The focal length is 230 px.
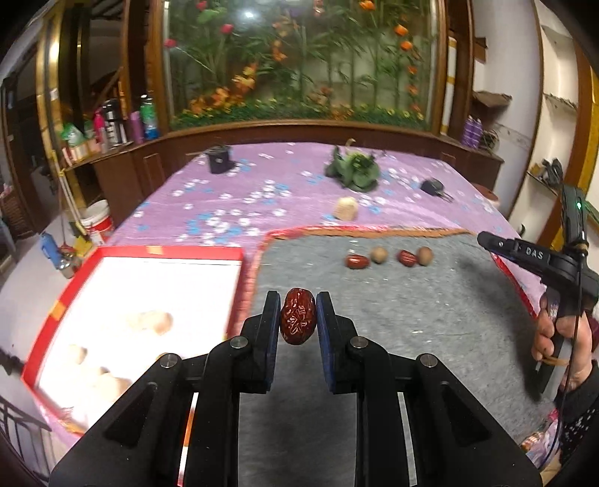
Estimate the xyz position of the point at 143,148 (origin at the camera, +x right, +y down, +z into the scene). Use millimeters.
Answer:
(-989, -622, 1159)

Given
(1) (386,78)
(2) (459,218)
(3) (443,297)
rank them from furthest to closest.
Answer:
(1) (386,78) → (2) (459,218) → (3) (443,297)

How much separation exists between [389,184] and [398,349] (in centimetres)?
41.2

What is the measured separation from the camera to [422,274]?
0.906 feet

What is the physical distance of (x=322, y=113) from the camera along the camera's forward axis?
1.258 metres

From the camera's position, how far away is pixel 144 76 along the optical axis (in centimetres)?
103.4

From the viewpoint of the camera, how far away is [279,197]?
440 mm

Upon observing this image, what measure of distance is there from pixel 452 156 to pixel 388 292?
1.530 metres

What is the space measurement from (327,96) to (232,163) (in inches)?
40.19

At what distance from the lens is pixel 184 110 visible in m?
1.203

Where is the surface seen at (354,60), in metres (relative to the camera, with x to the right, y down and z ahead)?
(0.360, -1.142, 1.060)

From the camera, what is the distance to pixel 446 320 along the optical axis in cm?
21.8

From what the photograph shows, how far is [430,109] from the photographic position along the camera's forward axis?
1.185 m

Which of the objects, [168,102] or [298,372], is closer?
[298,372]

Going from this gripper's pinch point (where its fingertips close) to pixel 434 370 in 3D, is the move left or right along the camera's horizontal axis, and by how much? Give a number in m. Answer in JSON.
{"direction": "right", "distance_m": 0.046}

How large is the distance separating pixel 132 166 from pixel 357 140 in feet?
4.801

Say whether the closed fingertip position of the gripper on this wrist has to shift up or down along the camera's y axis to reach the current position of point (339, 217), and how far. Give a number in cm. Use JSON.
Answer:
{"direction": "up", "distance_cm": 8.0}

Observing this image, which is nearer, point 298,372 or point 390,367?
point 390,367

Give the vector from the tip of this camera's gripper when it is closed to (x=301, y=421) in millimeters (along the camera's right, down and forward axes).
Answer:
(5, 108, 15)

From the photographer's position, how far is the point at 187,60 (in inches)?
38.71

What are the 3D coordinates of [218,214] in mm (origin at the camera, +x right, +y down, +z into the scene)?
(-140, -53, 395)

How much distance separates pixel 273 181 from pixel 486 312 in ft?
1.563

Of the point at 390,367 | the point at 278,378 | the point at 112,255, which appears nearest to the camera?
the point at 390,367

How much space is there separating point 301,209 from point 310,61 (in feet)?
4.030

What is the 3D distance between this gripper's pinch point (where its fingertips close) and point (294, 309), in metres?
0.018

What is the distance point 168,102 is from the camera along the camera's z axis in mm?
1128

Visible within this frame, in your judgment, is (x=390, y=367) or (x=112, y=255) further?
(x=112, y=255)
